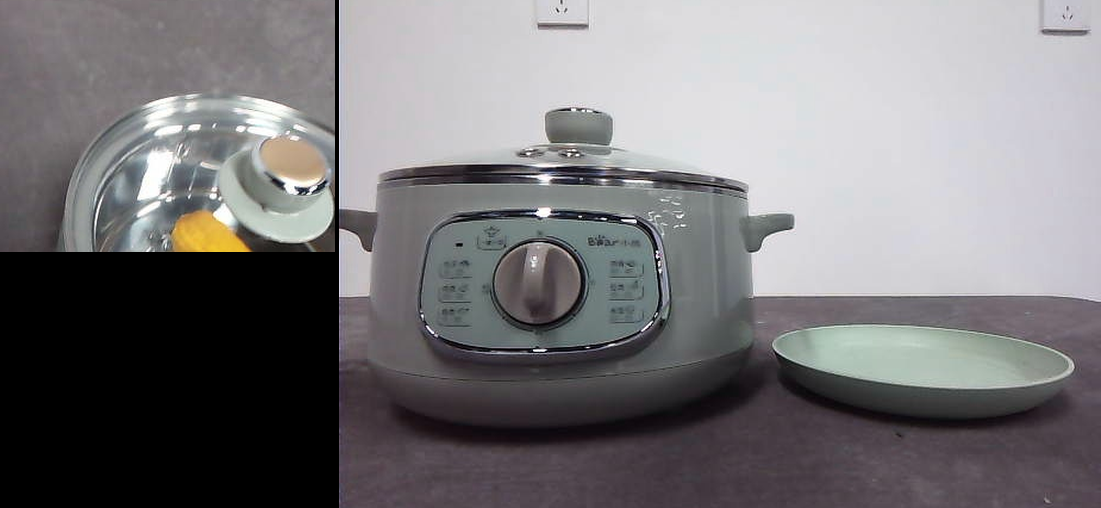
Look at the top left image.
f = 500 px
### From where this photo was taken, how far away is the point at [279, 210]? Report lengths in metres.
It's roughly 0.264m from the lens.

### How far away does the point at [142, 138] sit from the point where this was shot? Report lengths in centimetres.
Its depth is about 35.1cm.

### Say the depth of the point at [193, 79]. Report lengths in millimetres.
The point at [193, 79] sits about 645mm away.

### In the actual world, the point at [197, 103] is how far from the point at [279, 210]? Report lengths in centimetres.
Looks like 13.6cm.

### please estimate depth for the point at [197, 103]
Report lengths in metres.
0.379m.

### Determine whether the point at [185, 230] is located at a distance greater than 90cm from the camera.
No

